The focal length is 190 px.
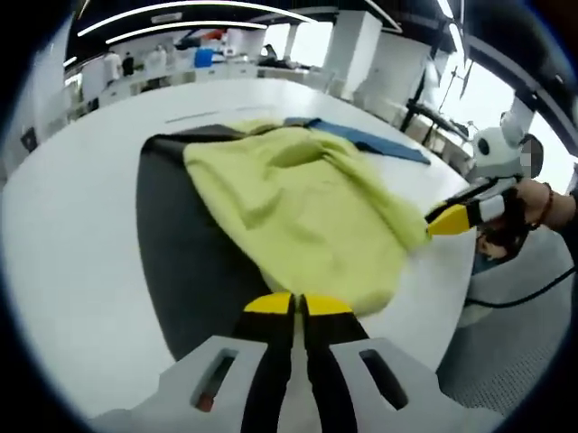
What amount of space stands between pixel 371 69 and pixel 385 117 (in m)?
1.25

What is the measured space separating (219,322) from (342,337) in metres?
0.09

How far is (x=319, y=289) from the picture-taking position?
135 millimetres

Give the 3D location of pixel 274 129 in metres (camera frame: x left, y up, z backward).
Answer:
(0.040, 0.156, -0.326)

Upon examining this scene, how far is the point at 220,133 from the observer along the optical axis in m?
0.26

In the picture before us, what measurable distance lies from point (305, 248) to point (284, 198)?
0.06m

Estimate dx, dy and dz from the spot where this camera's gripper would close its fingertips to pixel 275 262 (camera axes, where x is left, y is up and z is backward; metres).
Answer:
(0.013, 0.014, -0.018)

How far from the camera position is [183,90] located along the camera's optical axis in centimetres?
57.4

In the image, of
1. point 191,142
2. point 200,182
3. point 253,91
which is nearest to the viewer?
point 200,182

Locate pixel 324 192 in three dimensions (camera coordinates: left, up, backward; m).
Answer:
(-0.033, 0.026, -0.224)

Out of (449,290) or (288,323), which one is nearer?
(288,323)

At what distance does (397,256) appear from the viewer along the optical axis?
18.2 cm

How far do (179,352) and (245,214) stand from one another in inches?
4.95

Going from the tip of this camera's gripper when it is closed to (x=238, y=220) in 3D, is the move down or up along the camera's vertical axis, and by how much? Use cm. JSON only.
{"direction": "up", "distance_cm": 4.6}

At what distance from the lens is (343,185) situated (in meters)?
0.24

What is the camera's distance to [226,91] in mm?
568

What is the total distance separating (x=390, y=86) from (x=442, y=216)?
4.54 m

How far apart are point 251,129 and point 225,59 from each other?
5156 millimetres

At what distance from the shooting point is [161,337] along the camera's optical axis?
0.289 ft

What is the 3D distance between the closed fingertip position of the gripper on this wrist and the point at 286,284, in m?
0.008

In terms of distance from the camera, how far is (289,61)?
7.270ft

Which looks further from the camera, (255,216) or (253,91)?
(253,91)

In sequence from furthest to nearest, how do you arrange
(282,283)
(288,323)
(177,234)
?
(177,234) > (282,283) > (288,323)

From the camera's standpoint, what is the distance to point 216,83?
690mm

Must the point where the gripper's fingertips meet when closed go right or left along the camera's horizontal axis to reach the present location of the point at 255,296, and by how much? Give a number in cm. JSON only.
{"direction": "left", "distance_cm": 2.7}

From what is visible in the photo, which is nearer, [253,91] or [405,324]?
[405,324]

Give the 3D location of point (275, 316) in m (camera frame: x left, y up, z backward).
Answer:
(0.010, -0.049, -0.084)
